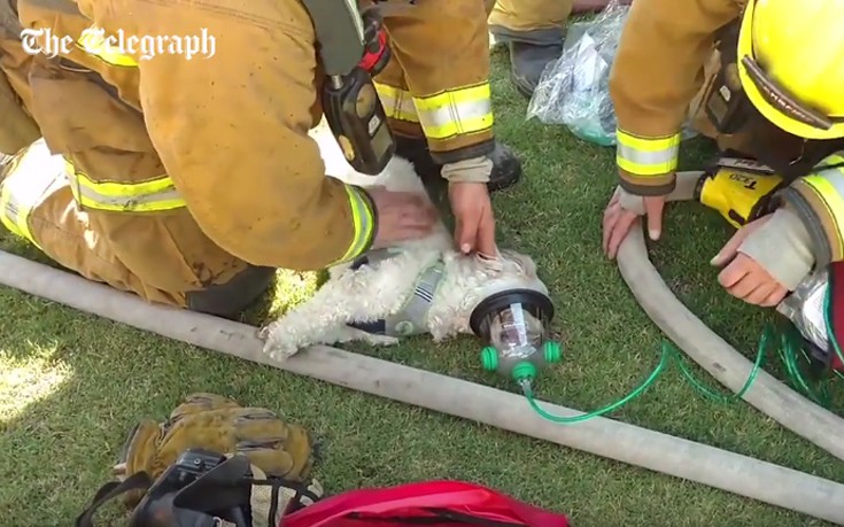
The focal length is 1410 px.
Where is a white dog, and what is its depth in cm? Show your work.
Pixel: (399, 284)
Endpoints: (261, 332), (527, 256)
Size in the image = sqrt((527 - 261)^2 + (332 - 256)^2) = 277 px
Real size: about 46.9 cm
Depth = focal length * real size / size in the image = 1410 * 46.9 / 277 = 238.7 cm
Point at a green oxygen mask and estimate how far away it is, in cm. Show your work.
Pixel: (516, 333)
Endpoints: (502, 292), (532, 379)
Size in the image = sqrt((532 - 502)^2 + (379 - 292)^2) = 92 px
Real size: about 15.3 cm
Depth = focal length * real size / size in the image = 1410 * 15.3 / 92 = 234.5 cm
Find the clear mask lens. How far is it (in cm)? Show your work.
Pixel: (516, 332)
Endpoints: (489, 320), (543, 342)
Size in the image = sqrt((543 - 489)^2 + (342 - 320)^2) = 58 px
Real size: about 9.6 cm
Depth = focal length * real size / size in the image = 1410 * 9.6 / 58 = 233.4 cm
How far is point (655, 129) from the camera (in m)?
2.30
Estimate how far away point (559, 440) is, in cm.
226.6
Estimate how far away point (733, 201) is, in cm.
238.8
